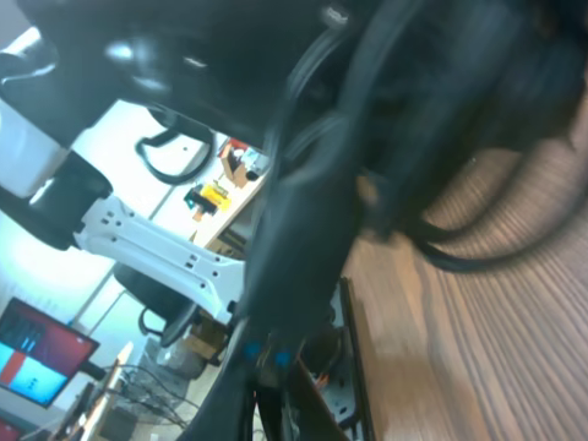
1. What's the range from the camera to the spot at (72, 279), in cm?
The spot at (72, 279) appears at a camera distance of 300.3 cm.
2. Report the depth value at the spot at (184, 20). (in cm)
Measured from the camera, the spot at (184, 20) is 11.5 cm away.
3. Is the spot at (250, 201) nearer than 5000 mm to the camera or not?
yes
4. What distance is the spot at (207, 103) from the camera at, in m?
The range from the camera to the spot at (207, 103) is 0.119 m.
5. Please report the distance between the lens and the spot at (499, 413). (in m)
Looking through the camera, the spot at (499, 413) is about 0.320 m away.
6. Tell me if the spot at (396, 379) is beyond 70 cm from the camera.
no
